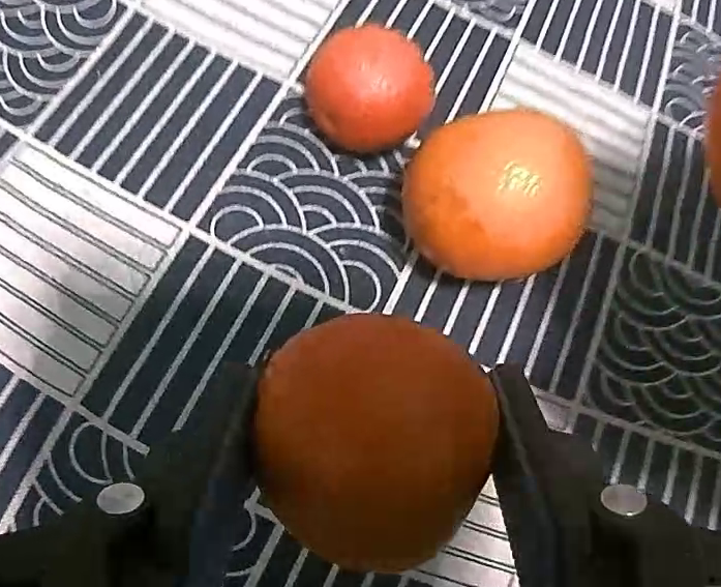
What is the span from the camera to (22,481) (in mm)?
168

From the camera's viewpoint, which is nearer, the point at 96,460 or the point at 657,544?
the point at 657,544

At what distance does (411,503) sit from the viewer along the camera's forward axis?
0.093 meters

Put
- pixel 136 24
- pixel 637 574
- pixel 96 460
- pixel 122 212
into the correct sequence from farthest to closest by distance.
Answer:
pixel 136 24
pixel 122 212
pixel 96 460
pixel 637 574

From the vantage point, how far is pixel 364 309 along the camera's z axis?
0.216 metres

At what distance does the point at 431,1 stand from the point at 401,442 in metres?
0.226

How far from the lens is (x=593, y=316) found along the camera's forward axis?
8.89 inches

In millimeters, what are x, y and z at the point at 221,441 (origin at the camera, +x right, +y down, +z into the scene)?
(-21, 23, 93)

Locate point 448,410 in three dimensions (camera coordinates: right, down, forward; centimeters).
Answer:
(1.4, 1.8, 9.7)

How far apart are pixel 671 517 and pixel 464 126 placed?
0.138 meters

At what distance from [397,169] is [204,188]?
0.072 meters

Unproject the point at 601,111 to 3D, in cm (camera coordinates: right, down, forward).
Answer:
(10.7, -7.8, 25.8)

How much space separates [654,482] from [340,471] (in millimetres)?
155

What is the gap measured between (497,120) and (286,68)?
9.8 cm

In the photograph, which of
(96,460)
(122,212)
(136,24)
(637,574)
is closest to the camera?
(637,574)

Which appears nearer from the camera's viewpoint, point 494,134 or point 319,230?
point 494,134

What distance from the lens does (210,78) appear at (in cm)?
23.3

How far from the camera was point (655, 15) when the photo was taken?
0.917ft

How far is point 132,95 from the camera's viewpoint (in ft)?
0.737

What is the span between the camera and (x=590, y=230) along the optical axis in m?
0.239

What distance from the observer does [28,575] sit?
2.69 inches

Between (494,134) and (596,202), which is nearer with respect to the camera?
(494,134)

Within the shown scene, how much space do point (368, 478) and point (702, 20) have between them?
31.5 centimetres
